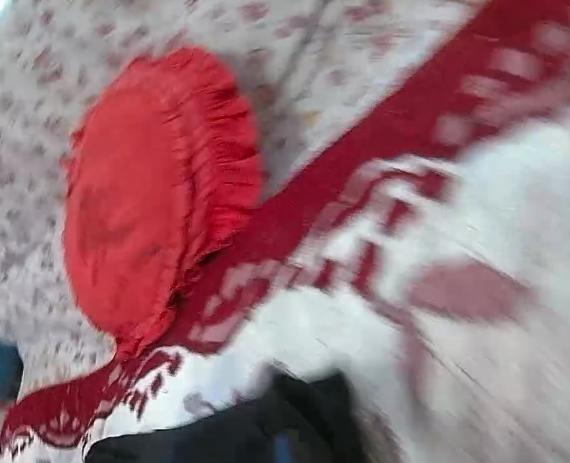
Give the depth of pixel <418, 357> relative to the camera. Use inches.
Approx. 6.1 in
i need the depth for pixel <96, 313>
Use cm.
Approx. 49.7 cm
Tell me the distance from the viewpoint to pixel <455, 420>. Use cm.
Approx. 12.5 cm
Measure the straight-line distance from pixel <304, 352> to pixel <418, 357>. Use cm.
Approx. 7.2 cm
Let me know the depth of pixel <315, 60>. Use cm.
Approx. 45.3 cm
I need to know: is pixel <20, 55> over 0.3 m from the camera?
Yes
